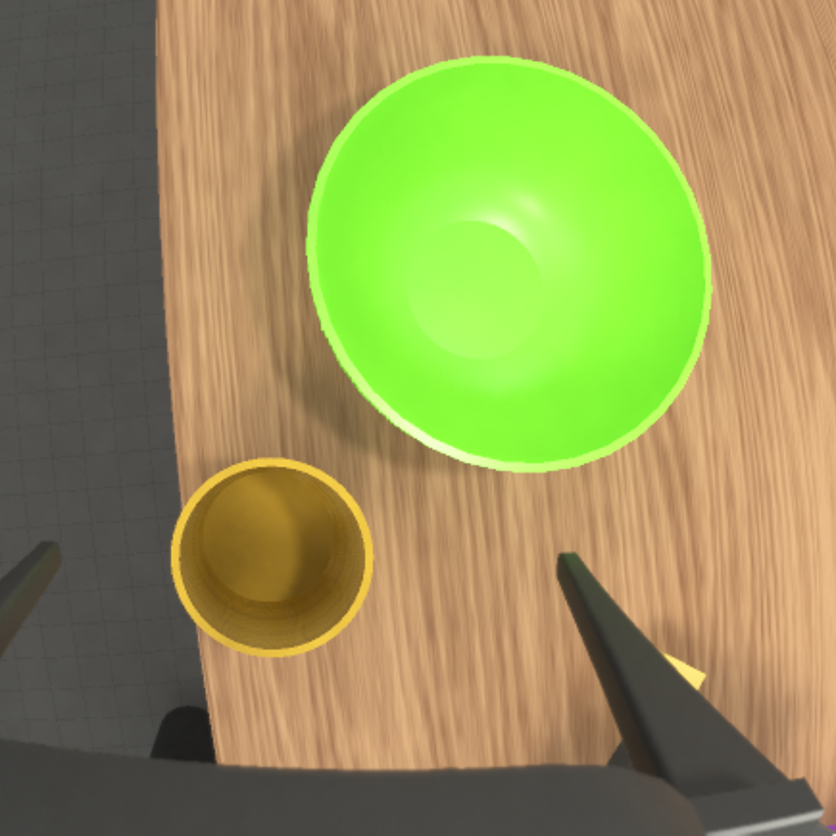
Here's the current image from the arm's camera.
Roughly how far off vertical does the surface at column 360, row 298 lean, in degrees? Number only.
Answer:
43
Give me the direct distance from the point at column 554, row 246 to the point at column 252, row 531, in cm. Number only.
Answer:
17.3
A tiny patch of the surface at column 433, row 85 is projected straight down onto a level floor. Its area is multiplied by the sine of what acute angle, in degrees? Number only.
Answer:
8
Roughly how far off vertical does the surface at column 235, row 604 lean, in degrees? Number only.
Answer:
5
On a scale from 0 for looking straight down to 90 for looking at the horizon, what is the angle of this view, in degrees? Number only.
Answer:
12
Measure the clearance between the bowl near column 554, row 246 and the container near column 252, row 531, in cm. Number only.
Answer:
2.6
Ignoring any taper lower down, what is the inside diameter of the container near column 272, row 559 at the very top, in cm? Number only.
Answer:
5.8
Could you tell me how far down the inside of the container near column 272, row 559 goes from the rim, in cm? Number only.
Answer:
6.5
